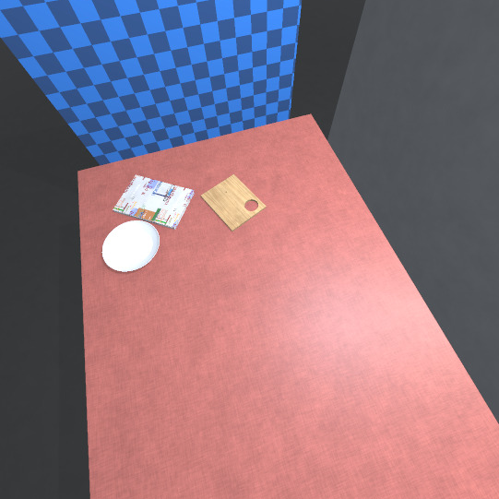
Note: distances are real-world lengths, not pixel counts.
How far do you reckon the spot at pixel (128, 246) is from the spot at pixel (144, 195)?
0.181 m
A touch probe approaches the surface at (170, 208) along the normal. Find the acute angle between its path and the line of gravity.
0°
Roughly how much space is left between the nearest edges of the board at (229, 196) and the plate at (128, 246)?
0.174 m
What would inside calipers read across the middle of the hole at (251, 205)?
0.044 m
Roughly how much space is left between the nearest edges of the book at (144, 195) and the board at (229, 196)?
0.027 m
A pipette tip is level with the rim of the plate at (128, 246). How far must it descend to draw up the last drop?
0.013 m
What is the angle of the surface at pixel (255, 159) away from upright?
90°
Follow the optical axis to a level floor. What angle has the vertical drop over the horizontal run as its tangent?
65°
